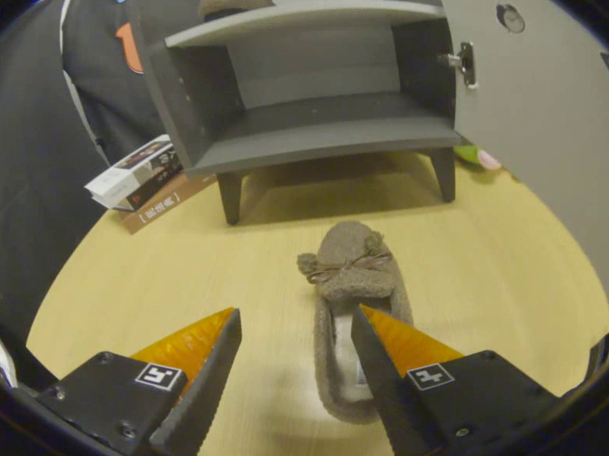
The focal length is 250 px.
1. What's the spatial distance between the brown flat box @ <162, 206> and the grey shoe cabinet @ <302, 133>? Answer in meters. Digits only.
0.323
2. What's the spatial distance between the wooden table @ <162, 273> and the spot at pixel <210, 188>? Answer in meters. Digits only.
0.245
3. What's the spatial distance between the spot at pixel <226, 91> and the grey-brown fuzzy slipper @ <350, 273>? Answer in meters. Digits only.
0.391
4. What's the spatial distance between the spot at pixel <92, 208> and the spot at pixel <88, 185>? Answer in meters. Digits only.
0.426
5. What's the spatial distance between the spot at pixel <359, 116> and the spot at pixel <109, 202>? Answer in meters. Digits only.
0.443
6. Estimate the camera's range to the grey shoe cabinet @ <302, 133>. Answer in meters. Digits only.
0.302
